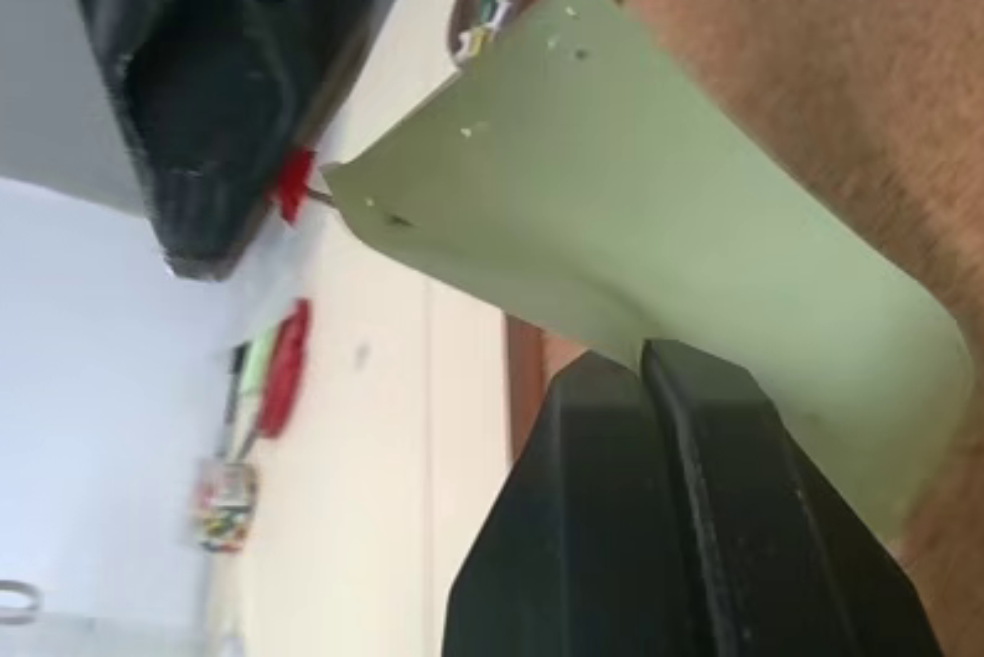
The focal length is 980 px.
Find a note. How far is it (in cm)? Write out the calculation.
Pixel: (635, 219)
Edges: (438, 87), (969, 391)
Size in the image = sqrt((969 - 438)^2 + (391 - 87)^2) = 612 px
True size ≈ 8.1 cm
Distance from the camera = focal length * true size / size in the image = 980 * 8.1 / 612 = 13.0 cm
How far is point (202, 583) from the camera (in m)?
0.703
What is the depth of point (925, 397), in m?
0.129
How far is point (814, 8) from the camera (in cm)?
19.0
